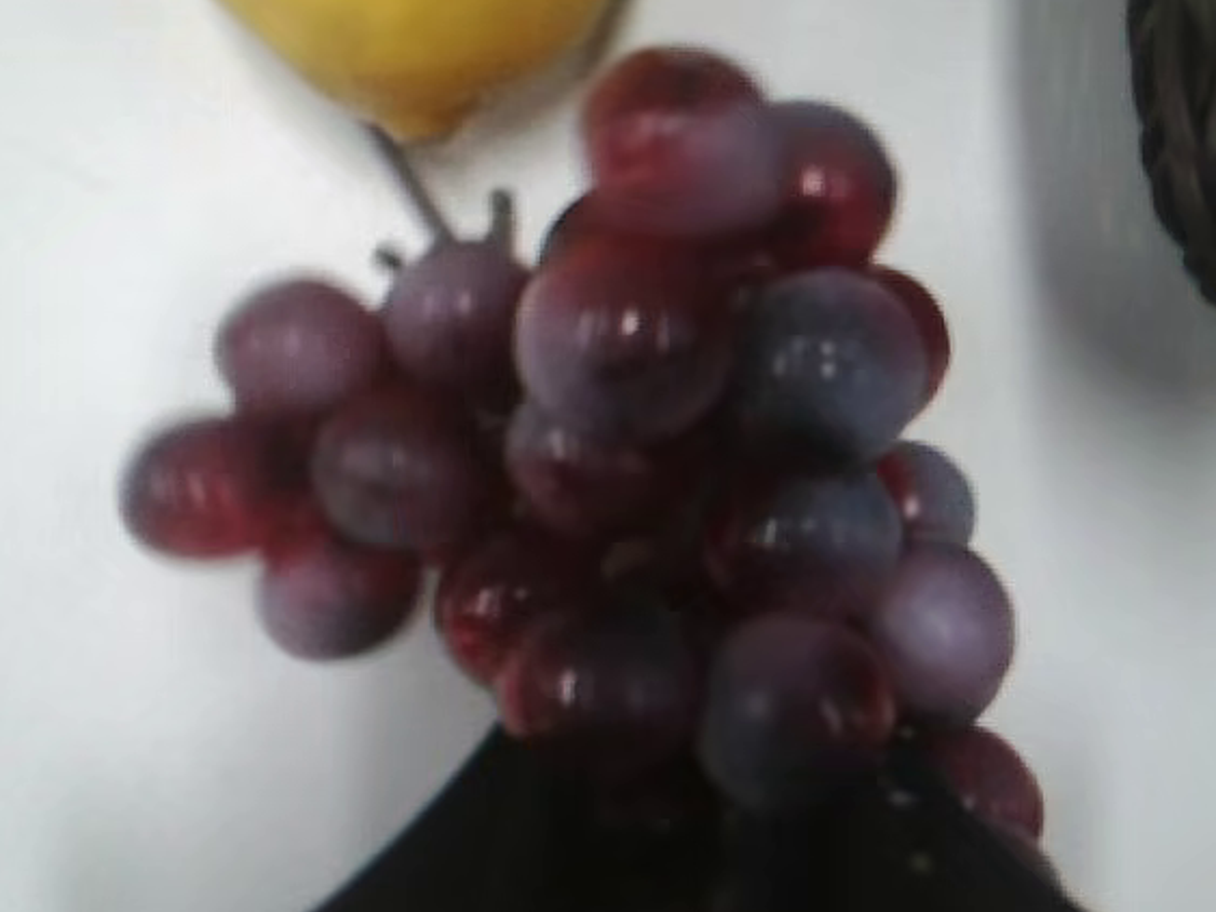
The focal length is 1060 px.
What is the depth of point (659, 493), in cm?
9.6
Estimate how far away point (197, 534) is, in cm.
10.9
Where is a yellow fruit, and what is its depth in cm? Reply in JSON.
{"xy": [402, 55], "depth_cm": 11.5}
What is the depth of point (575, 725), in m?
0.089
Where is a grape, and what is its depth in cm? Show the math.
Pixel: (940, 625)
Endpoints: (908, 705), (980, 560)
Span in the image = sqrt((980 - 908)**2 + (705 - 560)**2) = 162 px
True span ~ 1.6 cm
Distance from the camera = focal length * true span / span in the image = 1060 * 1.6 / 162 = 10.5 cm
